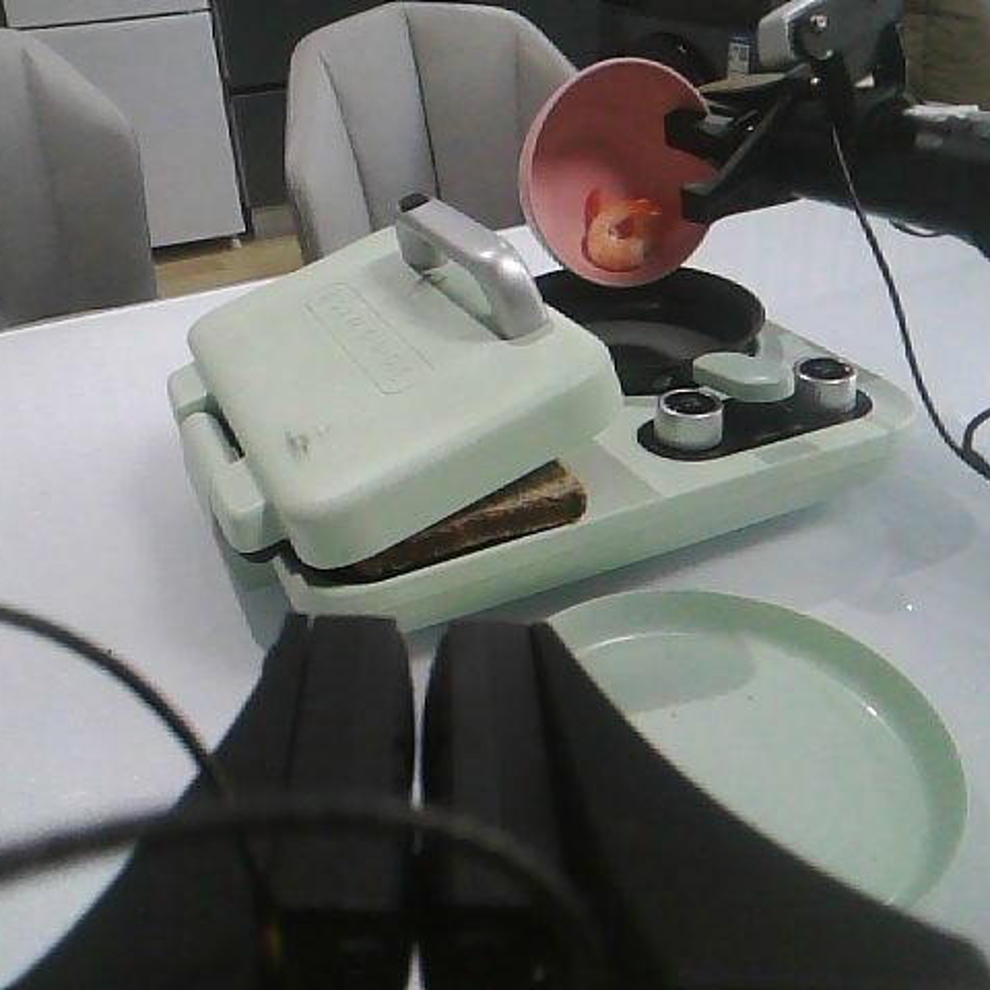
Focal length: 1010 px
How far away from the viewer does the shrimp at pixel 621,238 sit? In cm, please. Around 64.1 centimetres
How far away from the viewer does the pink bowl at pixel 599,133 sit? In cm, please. Around 63.9 centimetres
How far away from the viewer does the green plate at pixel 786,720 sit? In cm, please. Around 42.2 centimetres
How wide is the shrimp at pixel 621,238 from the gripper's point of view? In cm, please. Around 4.4 centimetres
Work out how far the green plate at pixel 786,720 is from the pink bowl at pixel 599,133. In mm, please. Around 382 millimetres
